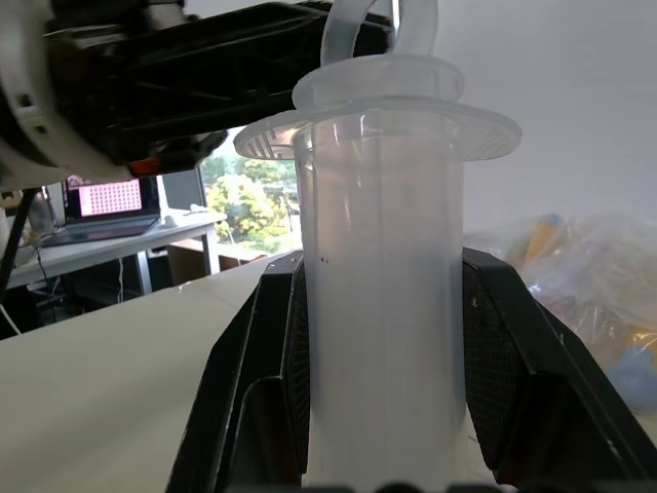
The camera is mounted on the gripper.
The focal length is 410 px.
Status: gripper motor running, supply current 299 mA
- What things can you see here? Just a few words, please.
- Plastic tube, black gripper, robot arm, laptop, desk, window, plastic bag.
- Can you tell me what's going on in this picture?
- A black gripper is holding a translucent plastic syringe-like tube above a pale table, with another robot arm, a laptop on a desk and a window in the background.
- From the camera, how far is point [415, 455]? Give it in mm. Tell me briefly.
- It's 80 mm away.
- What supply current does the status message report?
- The reported supply current is 299 mA.
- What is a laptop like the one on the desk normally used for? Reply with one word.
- Computing
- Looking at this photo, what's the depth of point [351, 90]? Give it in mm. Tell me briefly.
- It's roughly 76 mm from the lens.
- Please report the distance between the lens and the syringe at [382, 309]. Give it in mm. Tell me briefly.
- I'd estimate 77 mm.
